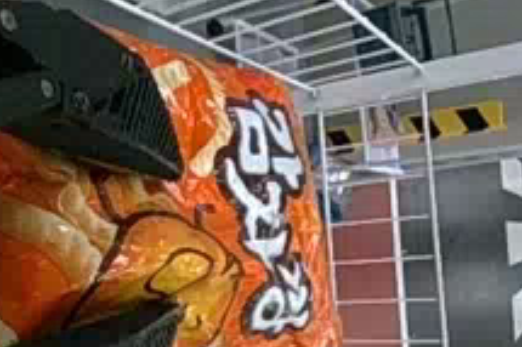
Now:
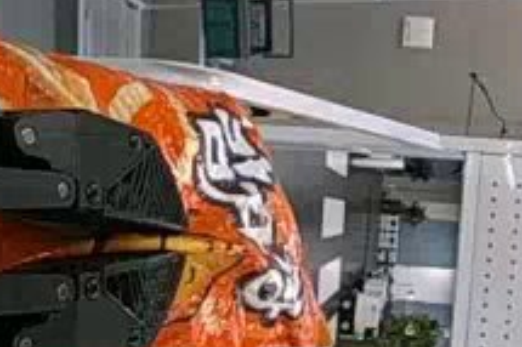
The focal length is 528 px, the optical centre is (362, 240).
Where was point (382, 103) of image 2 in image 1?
out of view
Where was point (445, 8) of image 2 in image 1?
out of view
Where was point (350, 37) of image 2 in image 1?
[518, 26]
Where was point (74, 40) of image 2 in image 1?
hidden
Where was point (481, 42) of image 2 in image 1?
out of view
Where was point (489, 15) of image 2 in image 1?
out of view
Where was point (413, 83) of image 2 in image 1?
out of view
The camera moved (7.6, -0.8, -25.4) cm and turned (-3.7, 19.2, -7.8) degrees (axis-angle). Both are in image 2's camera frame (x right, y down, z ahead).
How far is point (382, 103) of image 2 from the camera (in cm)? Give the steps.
Same point in image 1: out of view, so can't triangulate
Depth ≈ 219.7 cm
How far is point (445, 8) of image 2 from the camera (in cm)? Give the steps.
Same point in image 1: out of view, so can't triangulate
Depth ≈ 215.0 cm
